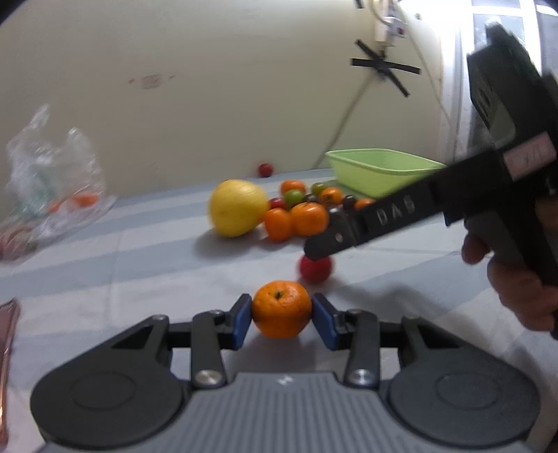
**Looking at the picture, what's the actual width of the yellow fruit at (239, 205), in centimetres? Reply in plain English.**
The estimated width of the yellow fruit at (239, 205) is 6.4cm.

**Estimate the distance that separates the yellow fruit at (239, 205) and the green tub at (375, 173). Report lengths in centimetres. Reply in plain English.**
A string stretched from the yellow fruit at (239, 205) to the green tub at (375, 173) would measure 20.1cm.

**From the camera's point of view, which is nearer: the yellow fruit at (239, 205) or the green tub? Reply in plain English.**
Measured from the camera, the closer of the yellow fruit at (239, 205) and the green tub is the yellow fruit.

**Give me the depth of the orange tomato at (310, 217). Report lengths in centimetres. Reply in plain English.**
The range from the camera to the orange tomato at (310, 217) is 26.6cm.

